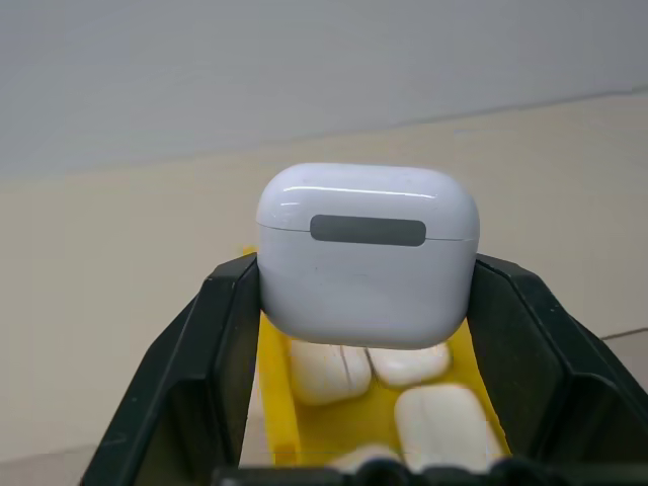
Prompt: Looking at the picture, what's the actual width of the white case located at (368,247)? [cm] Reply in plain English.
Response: A gripper closing on the white case located at (368,247) needs an opening of about 4.7 cm.

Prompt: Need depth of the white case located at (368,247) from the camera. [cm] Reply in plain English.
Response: Measured from the camera, the white case located at (368,247) is 8.4 cm away.

